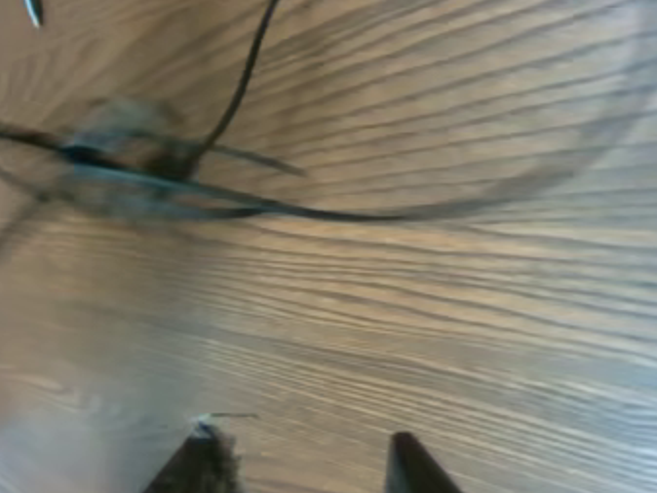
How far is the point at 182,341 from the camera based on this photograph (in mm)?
439

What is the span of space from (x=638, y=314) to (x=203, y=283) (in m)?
0.26

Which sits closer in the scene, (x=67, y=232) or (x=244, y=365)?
(x=244, y=365)

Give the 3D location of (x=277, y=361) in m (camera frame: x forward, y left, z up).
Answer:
(0.381, 0.030, -0.069)

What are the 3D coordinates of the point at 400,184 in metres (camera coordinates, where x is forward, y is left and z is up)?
(0.286, -0.032, 0.028)

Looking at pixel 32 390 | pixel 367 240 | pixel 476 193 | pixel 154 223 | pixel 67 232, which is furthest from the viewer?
pixel 32 390

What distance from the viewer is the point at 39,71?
0.44 m

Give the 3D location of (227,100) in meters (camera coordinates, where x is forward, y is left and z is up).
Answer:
(0.337, 0.054, 0.079)

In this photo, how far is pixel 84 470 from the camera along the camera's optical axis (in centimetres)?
62.5

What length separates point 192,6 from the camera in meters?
0.33

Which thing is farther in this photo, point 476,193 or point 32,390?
point 32,390

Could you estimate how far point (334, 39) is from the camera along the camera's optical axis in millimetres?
282

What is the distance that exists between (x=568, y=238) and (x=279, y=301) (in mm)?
170

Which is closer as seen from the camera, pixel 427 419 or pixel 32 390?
pixel 427 419

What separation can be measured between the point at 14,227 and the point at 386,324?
38.7 centimetres

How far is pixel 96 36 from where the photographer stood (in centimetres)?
39.0

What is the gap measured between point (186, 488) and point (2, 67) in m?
0.49

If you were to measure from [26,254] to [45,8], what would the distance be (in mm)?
230

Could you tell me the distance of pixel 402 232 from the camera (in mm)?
293

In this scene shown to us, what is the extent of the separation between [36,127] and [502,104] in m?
0.37

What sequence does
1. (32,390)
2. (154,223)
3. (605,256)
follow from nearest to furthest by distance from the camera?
1. (605,256)
2. (154,223)
3. (32,390)

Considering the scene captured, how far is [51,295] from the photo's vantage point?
1.795ft

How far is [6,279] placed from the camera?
597 millimetres
